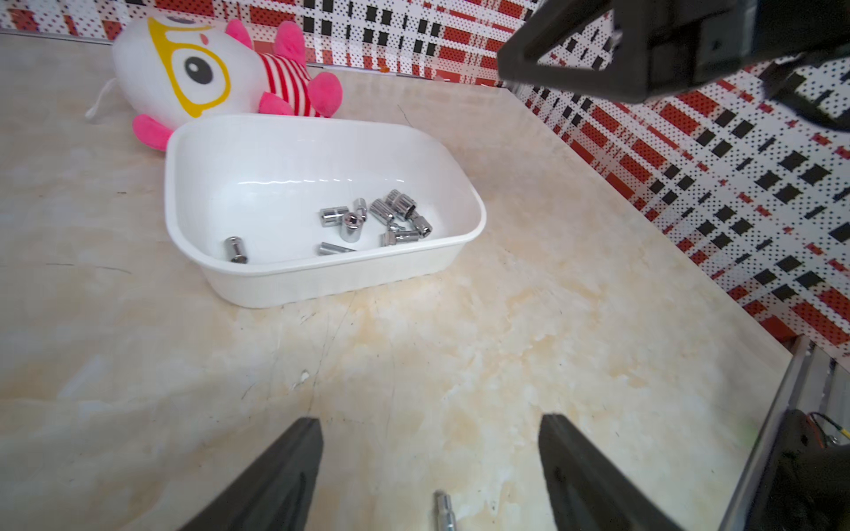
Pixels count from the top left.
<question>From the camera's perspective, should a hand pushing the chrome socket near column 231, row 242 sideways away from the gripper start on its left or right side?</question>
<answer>right</answer>
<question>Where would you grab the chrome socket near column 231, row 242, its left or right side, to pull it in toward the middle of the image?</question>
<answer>right</answer>
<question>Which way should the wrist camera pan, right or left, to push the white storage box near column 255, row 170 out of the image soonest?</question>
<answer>right</answer>
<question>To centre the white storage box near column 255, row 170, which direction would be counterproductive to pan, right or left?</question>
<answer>right</answer>
